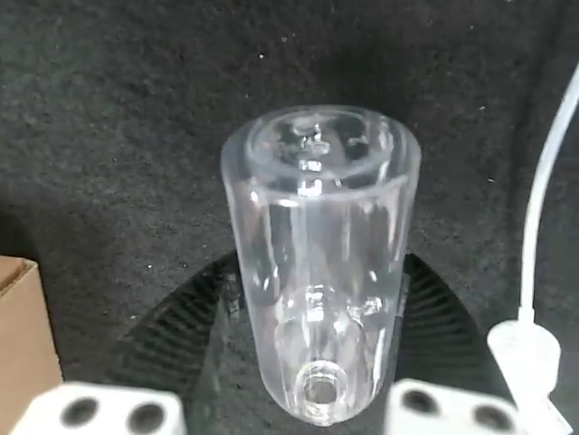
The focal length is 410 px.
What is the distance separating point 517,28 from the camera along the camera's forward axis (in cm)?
11.0

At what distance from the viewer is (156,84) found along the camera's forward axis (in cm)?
12.5

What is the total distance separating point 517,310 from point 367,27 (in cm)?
11.7

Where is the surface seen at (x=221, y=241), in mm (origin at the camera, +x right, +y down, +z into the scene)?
(-23, 11, 150)

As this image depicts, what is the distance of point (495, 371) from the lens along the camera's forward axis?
8.2cm

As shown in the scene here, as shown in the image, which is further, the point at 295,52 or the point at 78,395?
the point at 295,52

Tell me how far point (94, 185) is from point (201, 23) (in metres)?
0.067

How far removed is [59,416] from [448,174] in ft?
0.392

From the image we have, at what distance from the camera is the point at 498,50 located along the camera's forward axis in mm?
113

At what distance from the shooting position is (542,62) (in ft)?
0.374

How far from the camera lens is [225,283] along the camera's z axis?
0.379 ft

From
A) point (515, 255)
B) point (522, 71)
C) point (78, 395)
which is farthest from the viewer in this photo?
point (515, 255)

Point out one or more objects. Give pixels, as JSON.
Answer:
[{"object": "bottle", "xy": [317, 263]}]

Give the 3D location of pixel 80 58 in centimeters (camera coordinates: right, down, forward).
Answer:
(-6.1, -4.6, 12.3)

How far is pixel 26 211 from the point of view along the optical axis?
0.493ft

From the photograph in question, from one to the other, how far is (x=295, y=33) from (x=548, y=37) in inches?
2.70

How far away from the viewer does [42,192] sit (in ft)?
0.479

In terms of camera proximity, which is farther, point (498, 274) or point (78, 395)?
point (498, 274)
